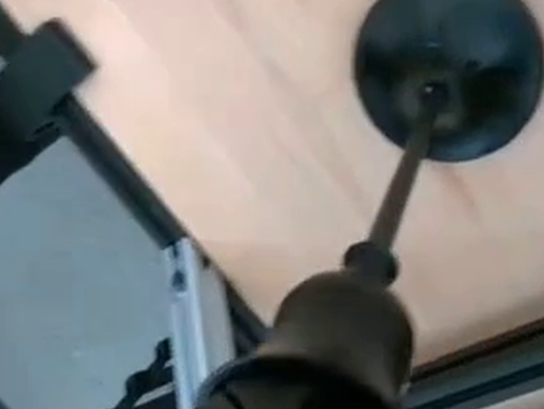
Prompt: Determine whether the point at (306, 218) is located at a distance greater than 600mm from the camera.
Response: no

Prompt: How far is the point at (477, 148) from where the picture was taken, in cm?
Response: 21.9cm

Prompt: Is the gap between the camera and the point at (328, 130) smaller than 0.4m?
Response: yes

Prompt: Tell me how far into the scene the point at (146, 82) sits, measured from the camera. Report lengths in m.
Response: 0.274m

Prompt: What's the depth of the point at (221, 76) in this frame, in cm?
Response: 25.9cm

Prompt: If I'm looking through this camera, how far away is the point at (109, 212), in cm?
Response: 146.2cm

